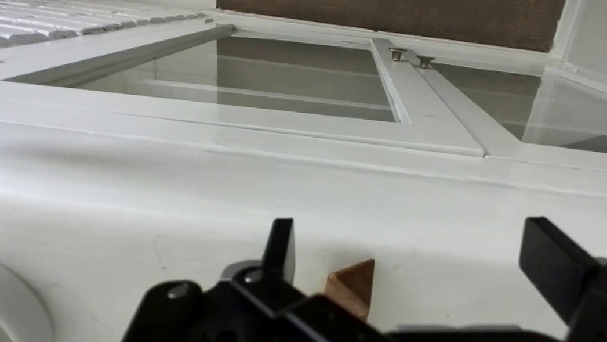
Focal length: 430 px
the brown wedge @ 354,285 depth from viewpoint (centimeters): 19.2
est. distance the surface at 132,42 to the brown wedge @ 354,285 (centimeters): 64.6
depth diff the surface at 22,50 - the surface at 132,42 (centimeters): -16.8
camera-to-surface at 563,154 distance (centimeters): 35.7
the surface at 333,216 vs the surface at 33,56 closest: surface at 333,216
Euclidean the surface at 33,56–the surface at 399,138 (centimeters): 44.0
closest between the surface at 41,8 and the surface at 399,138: surface at 399,138
